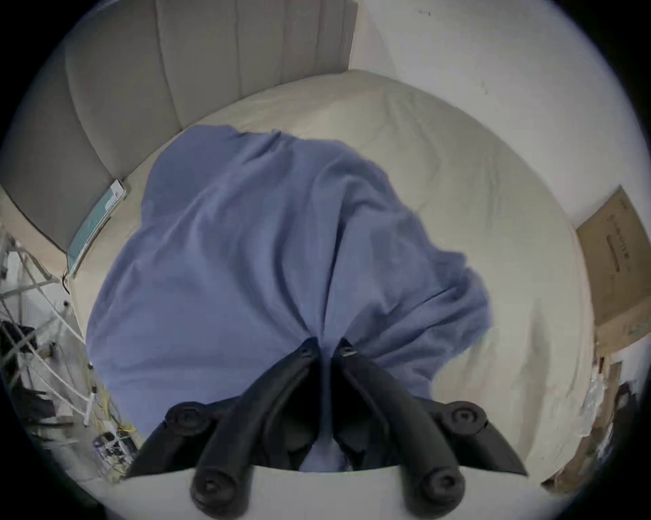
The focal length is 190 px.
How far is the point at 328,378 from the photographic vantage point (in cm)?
9.1

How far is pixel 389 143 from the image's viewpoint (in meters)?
0.27

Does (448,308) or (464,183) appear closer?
(448,308)

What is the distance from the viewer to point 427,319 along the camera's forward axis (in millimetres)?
137

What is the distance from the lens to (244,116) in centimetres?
26.4

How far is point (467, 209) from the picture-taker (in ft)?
0.77

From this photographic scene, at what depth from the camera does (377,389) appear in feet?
0.20

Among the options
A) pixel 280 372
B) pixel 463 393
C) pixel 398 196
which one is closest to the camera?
pixel 280 372

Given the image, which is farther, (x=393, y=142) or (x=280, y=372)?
(x=393, y=142)

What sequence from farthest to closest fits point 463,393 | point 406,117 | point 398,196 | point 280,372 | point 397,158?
point 406,117 > point 397,158 > point 398,196 > point 463,393 > point 280,372

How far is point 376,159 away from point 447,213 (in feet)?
0.40

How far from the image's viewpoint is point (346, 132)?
266mm

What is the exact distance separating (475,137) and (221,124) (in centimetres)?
76.9

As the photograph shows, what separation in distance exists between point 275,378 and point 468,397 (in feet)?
0.65

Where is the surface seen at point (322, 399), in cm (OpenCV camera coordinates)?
(-0.2, 7.5, 8.7)

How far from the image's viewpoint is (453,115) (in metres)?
0.53

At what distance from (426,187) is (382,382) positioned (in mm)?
258

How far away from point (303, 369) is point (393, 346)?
86 mm

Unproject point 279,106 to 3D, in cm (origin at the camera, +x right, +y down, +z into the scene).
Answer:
(-8.9, -30.1, 29.0)

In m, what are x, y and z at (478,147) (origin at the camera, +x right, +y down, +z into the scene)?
(0.476, -0.354, 0.404)

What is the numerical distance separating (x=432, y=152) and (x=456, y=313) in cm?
31.0

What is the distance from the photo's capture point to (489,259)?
0.667ft

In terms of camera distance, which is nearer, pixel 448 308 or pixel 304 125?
pixel 448 308
